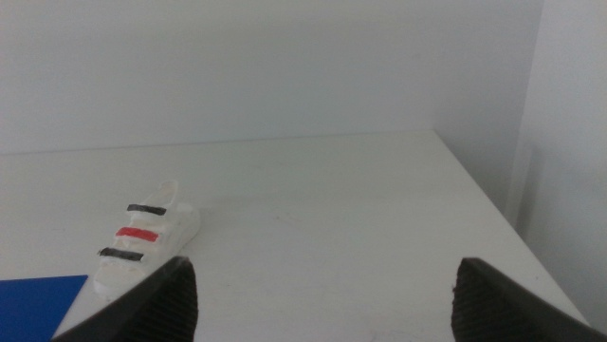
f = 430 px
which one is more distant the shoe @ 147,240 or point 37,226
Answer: point 37,226
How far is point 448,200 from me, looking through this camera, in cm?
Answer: 48.6 cm or so.
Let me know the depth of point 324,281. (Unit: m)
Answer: I'd say 0.373 m.
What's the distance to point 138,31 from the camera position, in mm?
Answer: Estimated at 594 mm.
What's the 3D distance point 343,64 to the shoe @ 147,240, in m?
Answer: Estimated: 0.384 m.
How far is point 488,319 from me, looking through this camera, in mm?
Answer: It's about 99 mm away.
